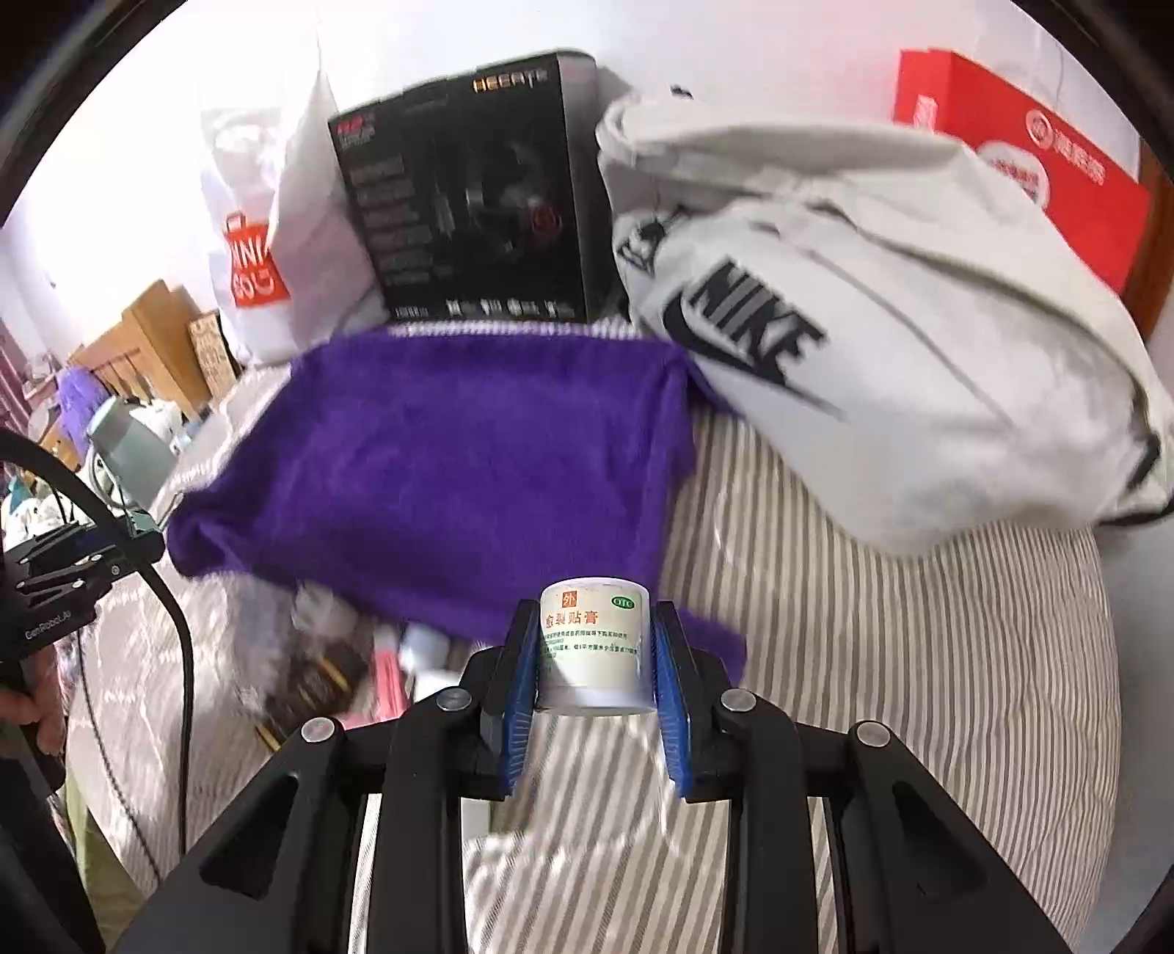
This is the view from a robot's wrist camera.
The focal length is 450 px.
Looking at the picture, what's the actual width of the white tape roll in meters? Answer in JSON.
=> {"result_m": 0.025}
How far away from the viewer does the white tape roll sit in meters? Answer in JSON.
=> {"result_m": 0.096}
